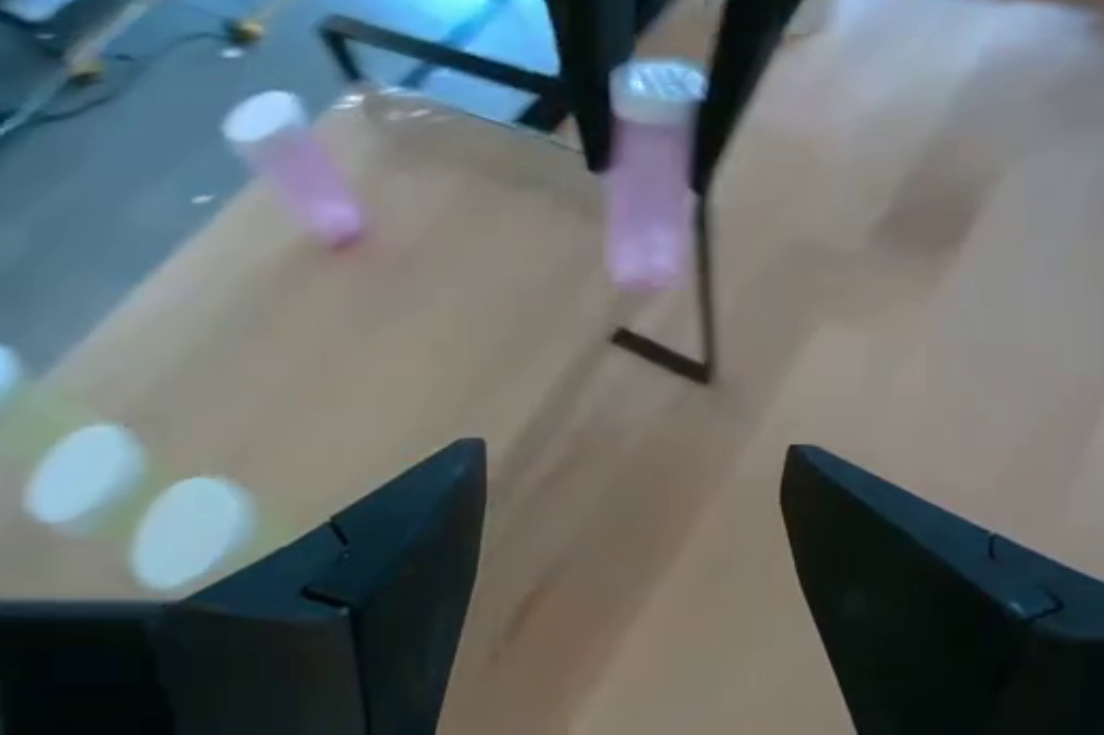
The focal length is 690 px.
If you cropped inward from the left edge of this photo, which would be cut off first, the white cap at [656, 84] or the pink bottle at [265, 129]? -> the pink bottle
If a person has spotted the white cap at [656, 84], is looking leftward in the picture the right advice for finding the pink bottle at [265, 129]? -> yes
